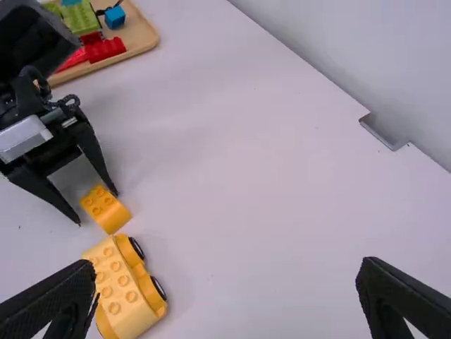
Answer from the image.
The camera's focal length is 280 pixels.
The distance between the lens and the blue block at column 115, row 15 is 50.2 centimeters.
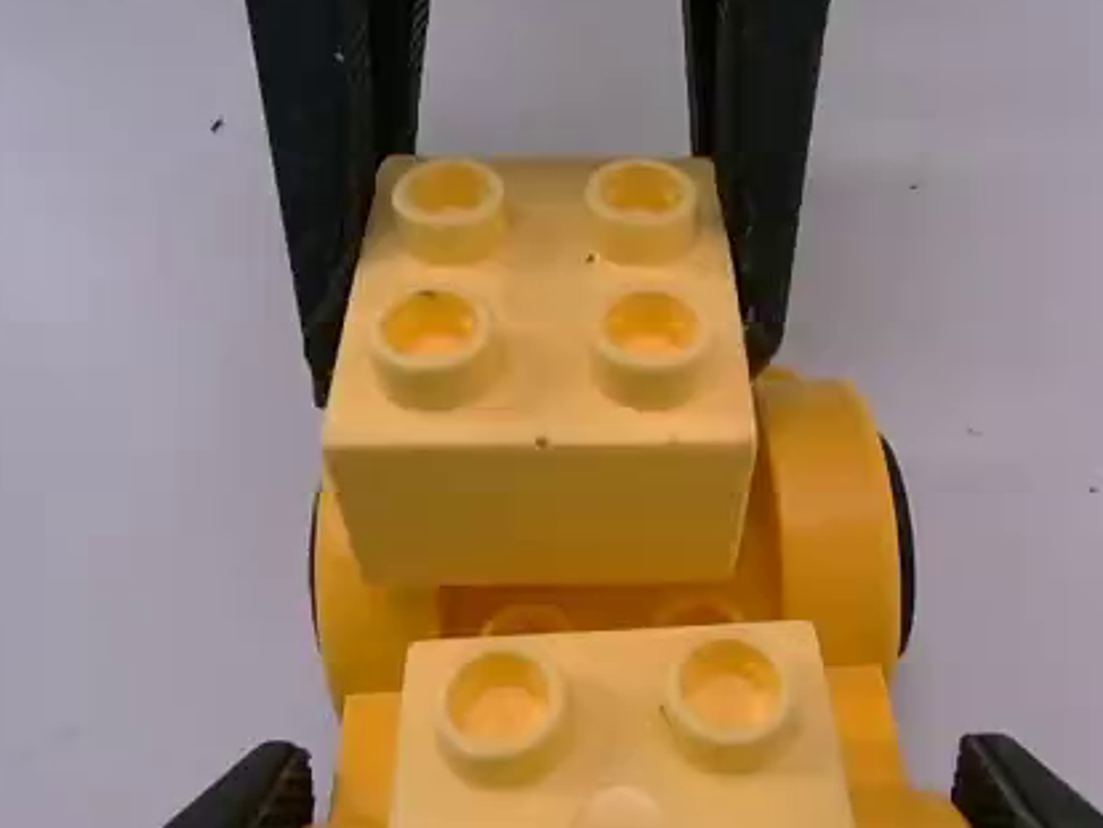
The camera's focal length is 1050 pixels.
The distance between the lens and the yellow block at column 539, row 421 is 8.0 centimeters.
